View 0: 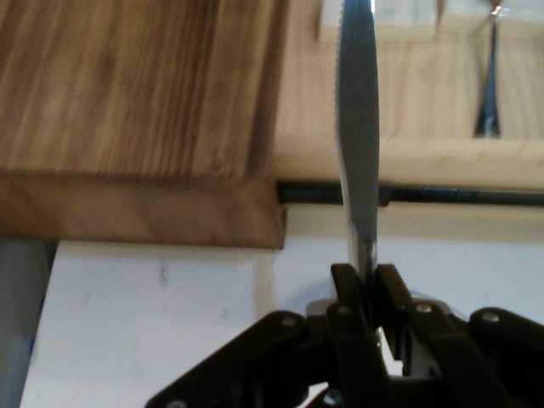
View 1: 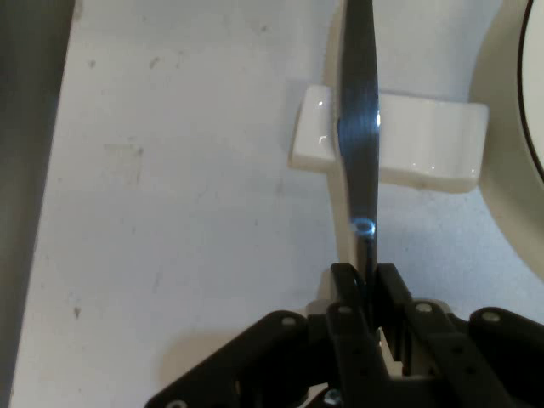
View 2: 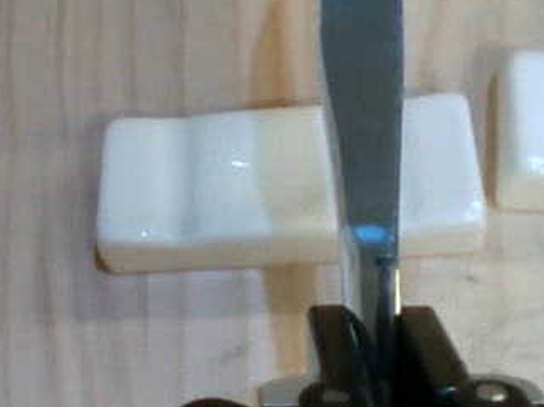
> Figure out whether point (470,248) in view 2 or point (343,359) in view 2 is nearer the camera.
Point (343,359) in view 2
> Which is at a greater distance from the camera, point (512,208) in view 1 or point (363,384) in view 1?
Point (512,208) in view 1
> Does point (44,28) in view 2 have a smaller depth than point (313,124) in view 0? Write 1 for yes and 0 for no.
1
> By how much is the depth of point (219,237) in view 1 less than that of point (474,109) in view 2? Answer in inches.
3.0 inches
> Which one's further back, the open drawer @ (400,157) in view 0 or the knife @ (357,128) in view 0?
The open drawer
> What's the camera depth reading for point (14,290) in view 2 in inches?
11.6 inches
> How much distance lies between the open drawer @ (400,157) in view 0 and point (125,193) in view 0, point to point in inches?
7.4 inches
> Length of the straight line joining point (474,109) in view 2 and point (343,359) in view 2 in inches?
6.5 inches
